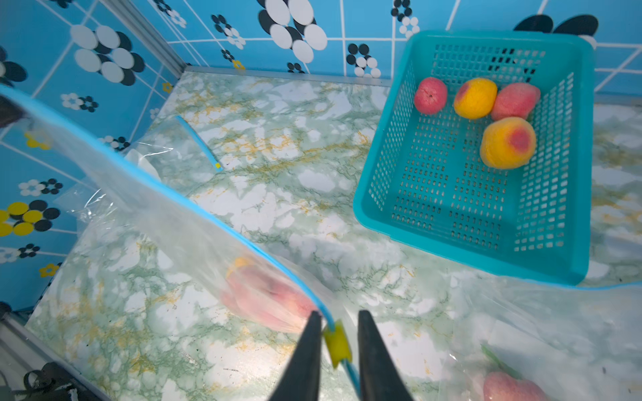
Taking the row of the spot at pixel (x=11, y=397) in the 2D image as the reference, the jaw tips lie above it.
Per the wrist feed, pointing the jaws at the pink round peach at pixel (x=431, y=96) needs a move up.
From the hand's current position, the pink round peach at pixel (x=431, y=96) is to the right.
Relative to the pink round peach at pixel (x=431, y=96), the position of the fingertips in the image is lower.
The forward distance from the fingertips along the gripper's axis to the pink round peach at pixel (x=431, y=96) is 38.7 centimetres.
